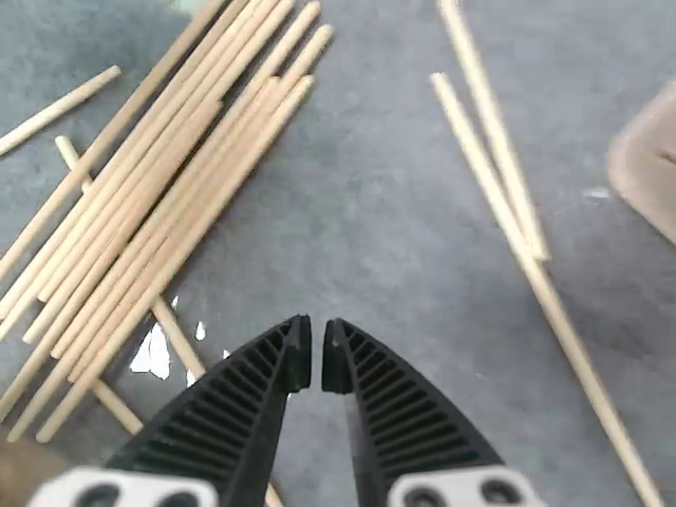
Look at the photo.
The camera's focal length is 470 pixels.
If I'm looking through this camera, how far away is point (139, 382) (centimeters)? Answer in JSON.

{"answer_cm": 20.9}

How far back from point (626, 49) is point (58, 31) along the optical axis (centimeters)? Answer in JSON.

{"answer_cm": 3.3}

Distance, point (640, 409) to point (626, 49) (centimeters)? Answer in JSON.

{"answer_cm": 14.8}

